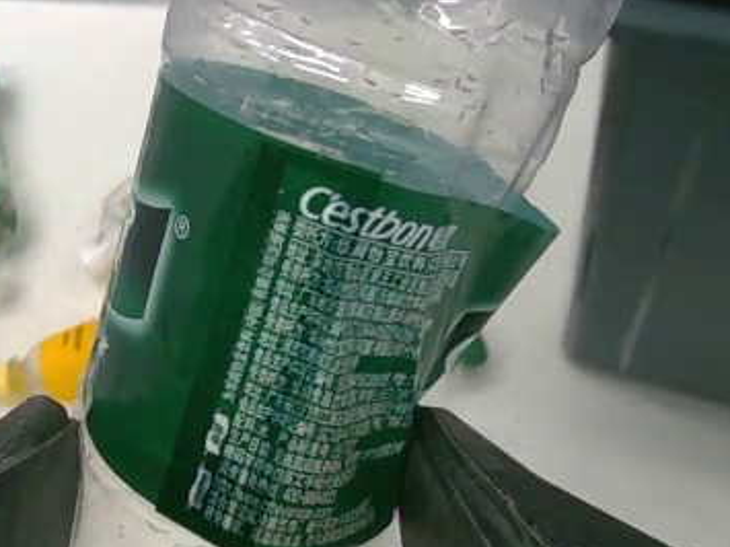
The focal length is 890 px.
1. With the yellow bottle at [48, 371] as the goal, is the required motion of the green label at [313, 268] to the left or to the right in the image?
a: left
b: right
a
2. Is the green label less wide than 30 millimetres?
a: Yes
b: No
b
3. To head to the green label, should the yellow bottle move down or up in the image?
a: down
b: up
b
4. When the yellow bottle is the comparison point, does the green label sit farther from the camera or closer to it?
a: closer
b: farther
a
